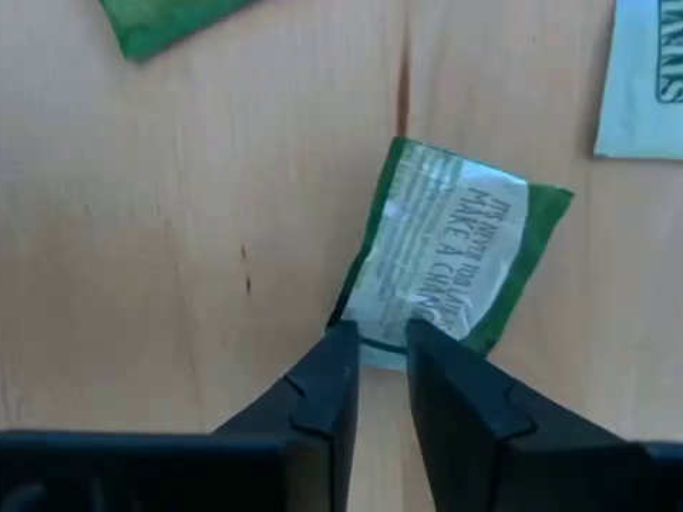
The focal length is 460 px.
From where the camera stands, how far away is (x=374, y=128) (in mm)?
102

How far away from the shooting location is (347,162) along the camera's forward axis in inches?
4.01

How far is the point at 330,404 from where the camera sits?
65 millimetres

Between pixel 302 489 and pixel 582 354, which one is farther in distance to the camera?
pixel 582 354

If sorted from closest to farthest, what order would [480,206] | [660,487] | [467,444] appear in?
1. [660,487]
2. [467,444]
3. [480,206]

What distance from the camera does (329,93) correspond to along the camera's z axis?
0.10 metres

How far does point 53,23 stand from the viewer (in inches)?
3.71

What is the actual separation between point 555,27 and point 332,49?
50mm

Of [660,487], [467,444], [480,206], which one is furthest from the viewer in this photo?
[480,206]

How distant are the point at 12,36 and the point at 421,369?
4.25 inches

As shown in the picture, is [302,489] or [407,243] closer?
[302,489]

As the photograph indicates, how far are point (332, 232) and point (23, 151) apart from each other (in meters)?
0.07

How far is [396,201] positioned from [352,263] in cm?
1.7

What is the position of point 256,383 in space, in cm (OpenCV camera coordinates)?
(-2.0, 2.9, 10.5)

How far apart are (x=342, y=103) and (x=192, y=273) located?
5.0 centimetres

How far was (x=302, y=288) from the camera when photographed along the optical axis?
0.340ft

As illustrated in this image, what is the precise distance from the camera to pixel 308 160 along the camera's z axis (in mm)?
101

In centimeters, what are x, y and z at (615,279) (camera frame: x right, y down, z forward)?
(6.4, 0.6, 11.0)

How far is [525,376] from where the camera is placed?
0.362ft

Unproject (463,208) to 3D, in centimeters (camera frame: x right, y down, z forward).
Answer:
(2.5, -1.0, 9.5)

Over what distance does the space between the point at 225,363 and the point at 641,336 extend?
0.10 meters

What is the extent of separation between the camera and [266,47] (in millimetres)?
98

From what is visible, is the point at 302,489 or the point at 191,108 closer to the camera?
the point at 302,489
